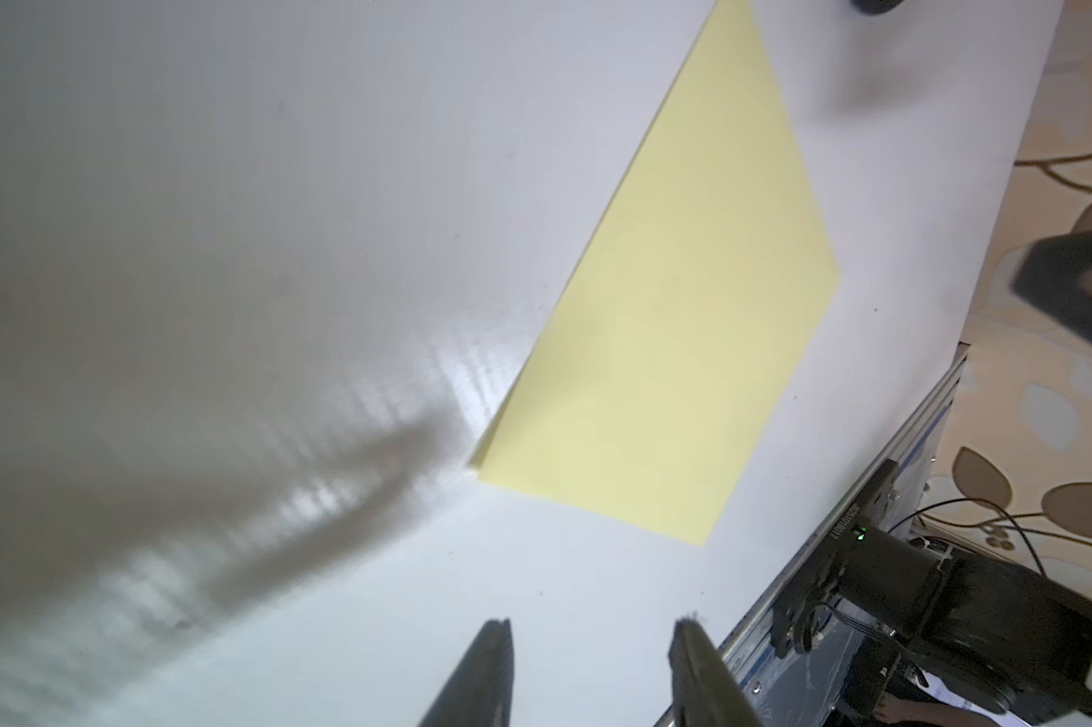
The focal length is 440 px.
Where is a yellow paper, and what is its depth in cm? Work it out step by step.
Position in the image: (658, 369)
Endpoints: (587, 508), (787, 117)
Apparent size = √((787 − 587)² + (508 − 117)²) = 439 px
Real size ≈ 14.1 cm
Distance = focal length × real size ÷ apparent size = 440 × 14.1 ÷ 439 = 14.1 cm
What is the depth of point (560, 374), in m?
0.12
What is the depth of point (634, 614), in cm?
19.5
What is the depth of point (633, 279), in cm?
12.8
